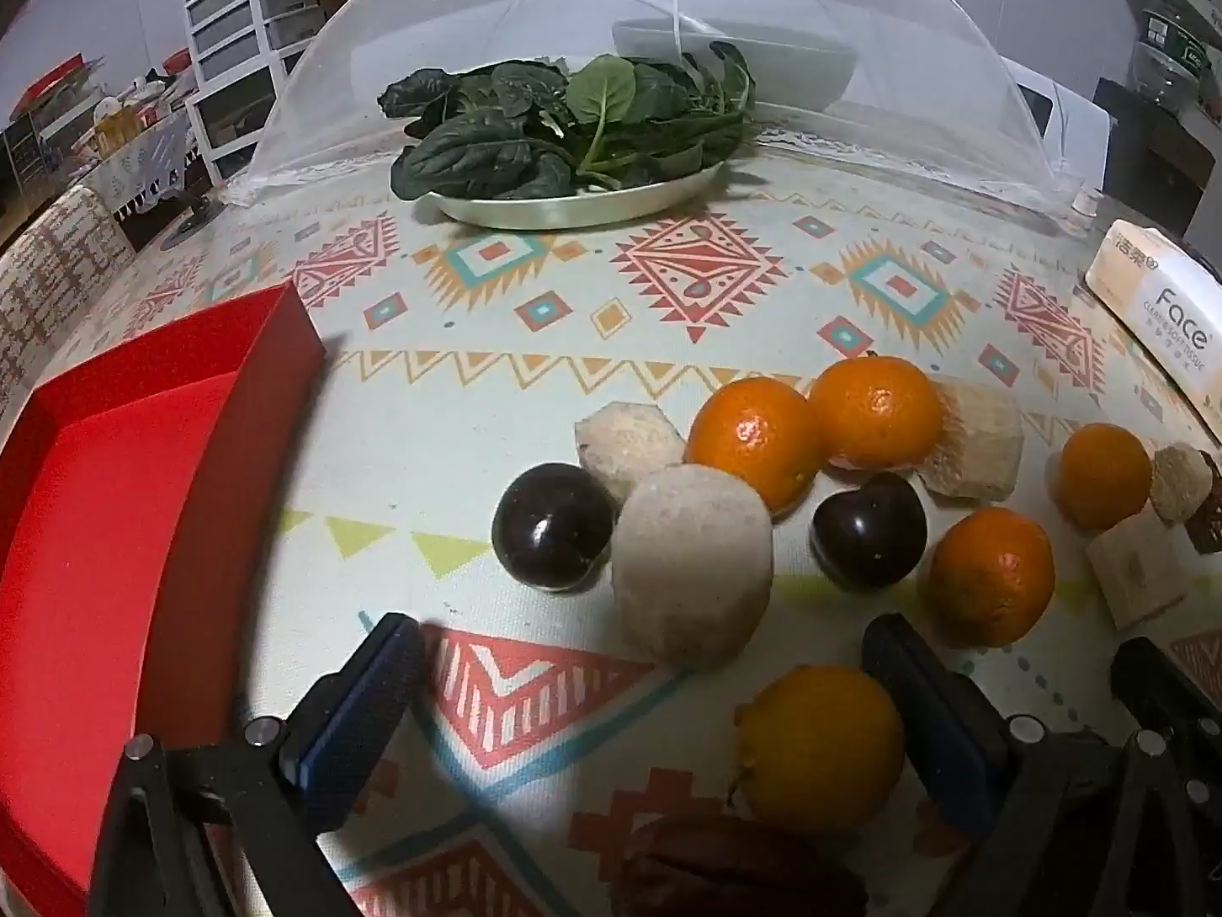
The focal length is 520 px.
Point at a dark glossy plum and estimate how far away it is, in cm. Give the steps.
Pixel: (553, 525)
Edges: (532, 586), (572, 466)
Span in pixels = sqrt((572 - 532)^2 + (586 - 466)^2) = 126 px
Physical span: about 2.8 cm
Distance from the camera = focal length * physical span / span in pixels = 520 * 2.8 / 126 = 11.6 cm
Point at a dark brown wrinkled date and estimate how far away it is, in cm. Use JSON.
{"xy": [716, 890], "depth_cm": 6.5}
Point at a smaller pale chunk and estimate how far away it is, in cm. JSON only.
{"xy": [974, 461], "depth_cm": 11.5}
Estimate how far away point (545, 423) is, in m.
0.153
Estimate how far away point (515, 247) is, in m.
0.216
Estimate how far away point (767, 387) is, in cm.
11.6
